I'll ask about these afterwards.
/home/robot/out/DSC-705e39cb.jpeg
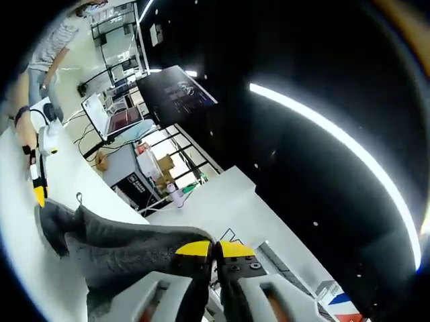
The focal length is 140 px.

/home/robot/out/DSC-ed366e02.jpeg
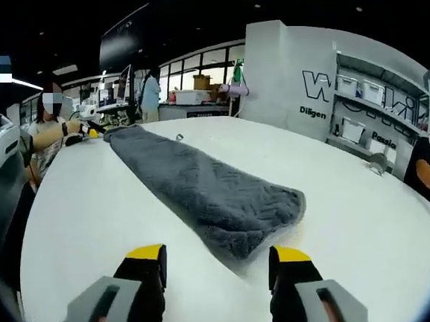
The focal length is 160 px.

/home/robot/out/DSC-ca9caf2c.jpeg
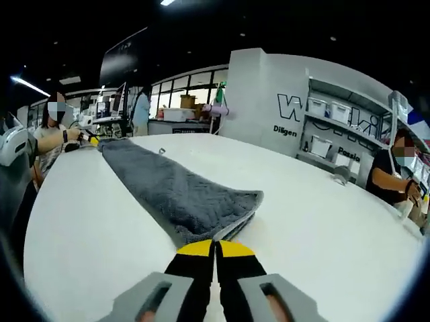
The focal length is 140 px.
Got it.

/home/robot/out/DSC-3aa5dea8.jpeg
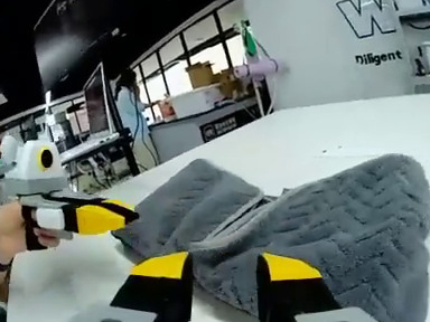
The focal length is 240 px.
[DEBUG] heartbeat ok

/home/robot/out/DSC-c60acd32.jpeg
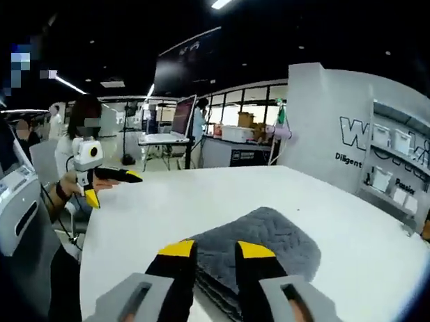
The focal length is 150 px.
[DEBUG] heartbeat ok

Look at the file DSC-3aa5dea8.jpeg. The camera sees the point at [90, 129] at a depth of ninety-five centimetres.
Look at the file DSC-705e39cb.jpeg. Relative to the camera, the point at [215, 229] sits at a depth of two hundred sixty centimetres.
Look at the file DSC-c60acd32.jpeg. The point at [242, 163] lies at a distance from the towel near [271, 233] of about two hundred thirty-nine centimetres.
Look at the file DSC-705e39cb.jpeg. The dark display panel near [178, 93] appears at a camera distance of seventy-two centimetres.
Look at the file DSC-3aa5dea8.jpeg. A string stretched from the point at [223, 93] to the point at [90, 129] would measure two hundred eleven centimetres.
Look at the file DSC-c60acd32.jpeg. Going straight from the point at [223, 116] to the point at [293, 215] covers five hundred forty-two centimetres.
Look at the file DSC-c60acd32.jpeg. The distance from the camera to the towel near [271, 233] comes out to twenty centimetres.
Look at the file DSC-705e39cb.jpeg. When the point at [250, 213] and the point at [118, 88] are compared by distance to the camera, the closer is the point at [250, 213].
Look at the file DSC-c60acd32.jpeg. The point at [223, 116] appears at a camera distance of five hundred forty-seven centimetres.
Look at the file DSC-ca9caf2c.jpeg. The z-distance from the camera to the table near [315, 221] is twenty-four centimetres.
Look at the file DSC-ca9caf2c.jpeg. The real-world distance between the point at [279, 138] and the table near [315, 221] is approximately two hundred forty-nine centimetres.
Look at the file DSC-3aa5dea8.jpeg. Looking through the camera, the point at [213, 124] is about two hundred forty-two centimetres away.
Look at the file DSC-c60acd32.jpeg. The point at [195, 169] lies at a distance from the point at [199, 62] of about fifty-six centimetres.
